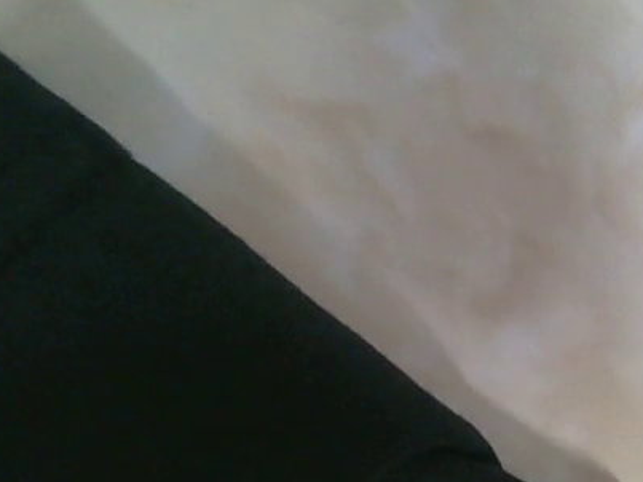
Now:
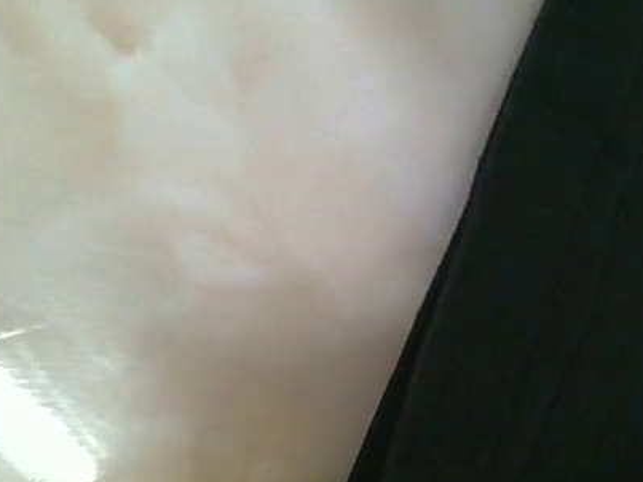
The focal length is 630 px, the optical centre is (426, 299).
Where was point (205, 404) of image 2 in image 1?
out of view
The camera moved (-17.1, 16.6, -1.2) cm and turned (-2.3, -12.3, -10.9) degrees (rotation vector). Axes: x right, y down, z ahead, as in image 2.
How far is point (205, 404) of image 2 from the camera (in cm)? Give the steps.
Same point in image 1: out of view, so can't triangulate
Estimated depth ≈ 9.2 cm
